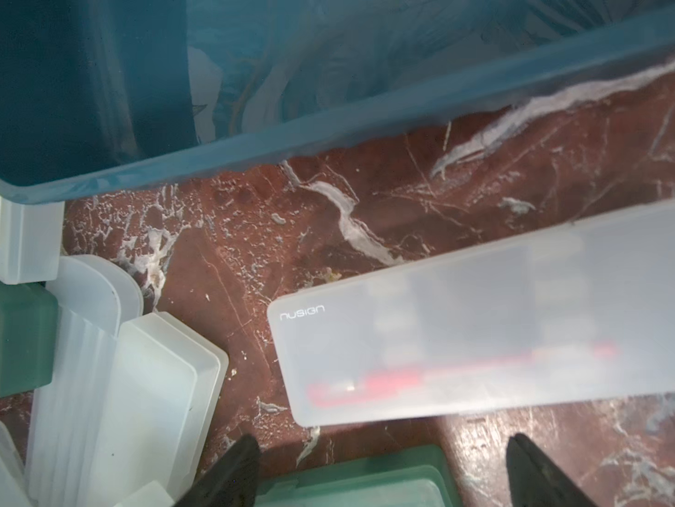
Operator check: the separate white case located at (589,308) left or right of TCP?
right

How far ahead of the fingertips is the separate white case located at (589,308), measured along the gripper's pointing direction?
approximately 2.0 inches

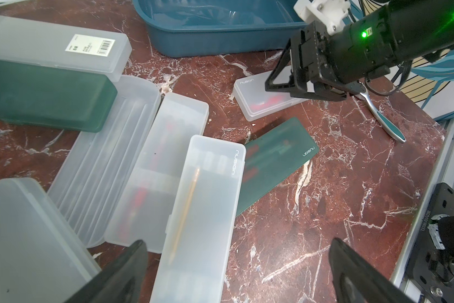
Operator check: the barcode sticker located at (85,44) left or right of TCP?
left

How far ahead of the fingertips is the barcode sticker located at (85,44), measured along the gripper's pointing direction?
approximately 9.0 inches

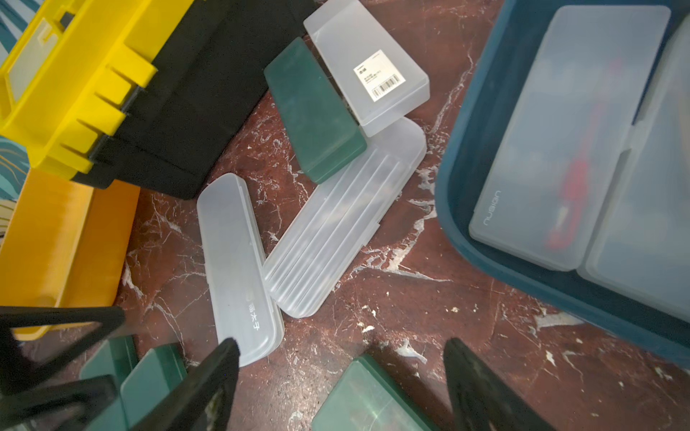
Operator check: the green case located at (327,138) left or right of TCP?
left

How far ahead of the fingertips is the green case located at (327,138), measured along the gripper's pointing direction?
approximately 7.4 inches

